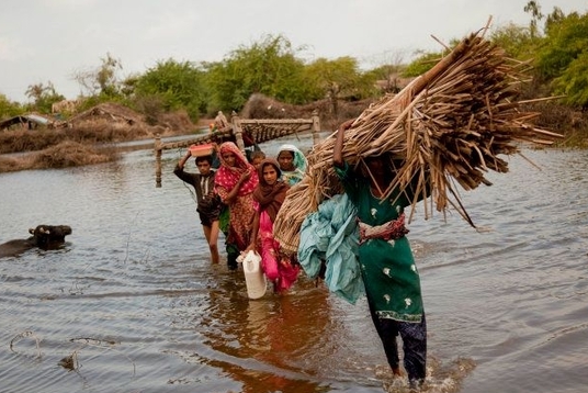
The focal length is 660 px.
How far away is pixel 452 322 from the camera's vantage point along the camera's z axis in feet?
16.8

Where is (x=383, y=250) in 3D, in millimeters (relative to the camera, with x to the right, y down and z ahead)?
(507, 308, 3756)

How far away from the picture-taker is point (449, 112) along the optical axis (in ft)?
11.1

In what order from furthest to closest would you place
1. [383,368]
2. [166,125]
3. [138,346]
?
[166,125], [138,346], [383,368]

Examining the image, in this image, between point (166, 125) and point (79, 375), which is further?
point (166, 125)

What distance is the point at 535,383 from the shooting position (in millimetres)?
3837

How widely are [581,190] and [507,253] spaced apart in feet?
10.4

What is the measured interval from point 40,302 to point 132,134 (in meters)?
41.3

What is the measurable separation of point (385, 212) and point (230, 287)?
387 cm

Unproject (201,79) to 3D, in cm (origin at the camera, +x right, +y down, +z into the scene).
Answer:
(-893, -1125, 6341)

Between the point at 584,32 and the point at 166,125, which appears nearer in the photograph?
the point at 584,32

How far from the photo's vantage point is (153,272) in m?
8.55

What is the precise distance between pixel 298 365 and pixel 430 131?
2085 mm

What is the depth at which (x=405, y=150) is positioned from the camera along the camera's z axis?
3.59m

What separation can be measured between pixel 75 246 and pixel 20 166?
24071mm

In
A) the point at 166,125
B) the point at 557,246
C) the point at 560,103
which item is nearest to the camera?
the point at 557,246

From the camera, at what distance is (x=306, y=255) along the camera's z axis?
14.5ft

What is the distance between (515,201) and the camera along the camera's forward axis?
9827mm

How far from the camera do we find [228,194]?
286 inches

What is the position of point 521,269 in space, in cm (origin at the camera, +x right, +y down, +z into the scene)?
(215, 69, 629)

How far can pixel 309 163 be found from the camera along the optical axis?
14.7 feet

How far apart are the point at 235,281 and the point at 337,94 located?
1362 inches

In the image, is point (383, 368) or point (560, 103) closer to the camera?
point (383, 368)
